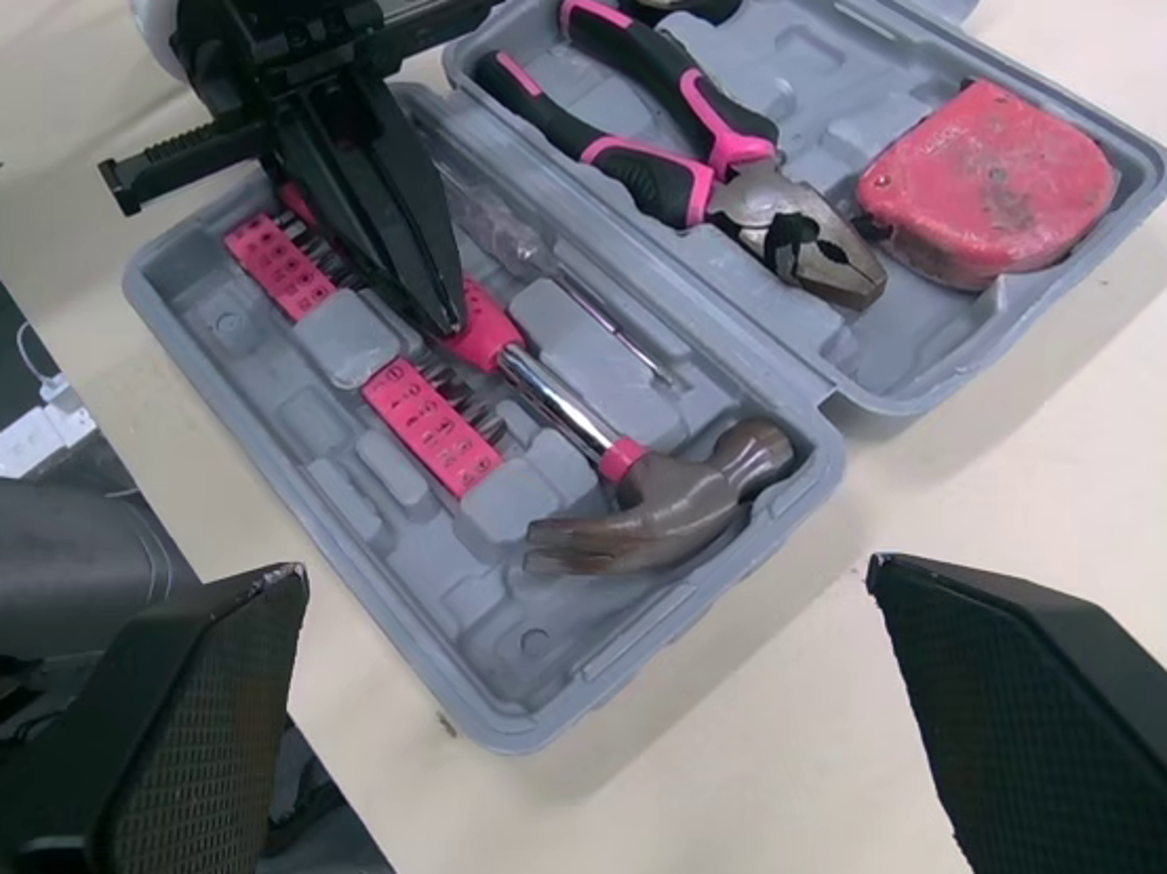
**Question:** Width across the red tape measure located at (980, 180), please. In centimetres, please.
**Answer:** Probably around 5.9 centimetres.

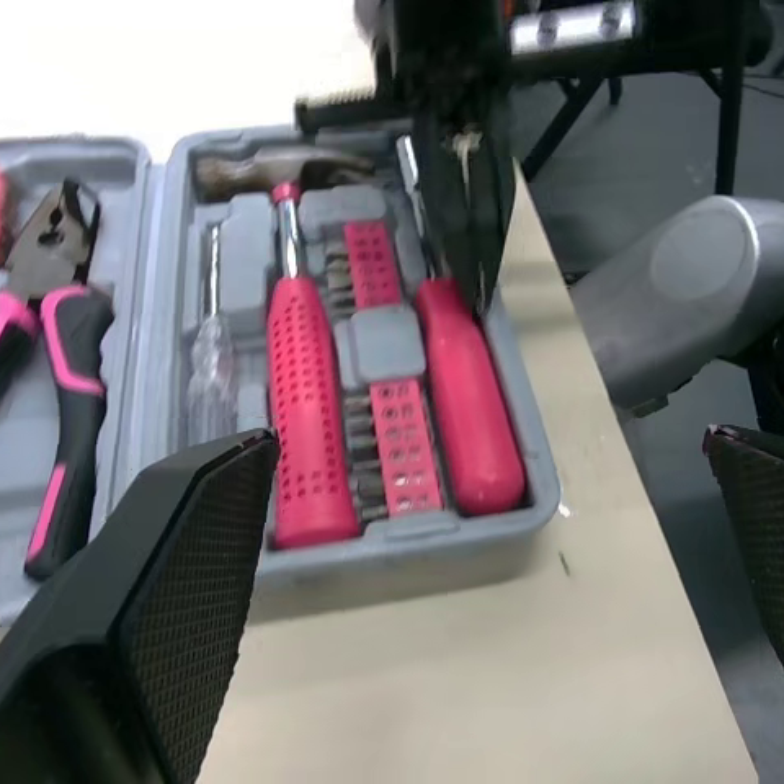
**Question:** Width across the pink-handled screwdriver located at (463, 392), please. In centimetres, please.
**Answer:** Probably around 2.2 centimetres.

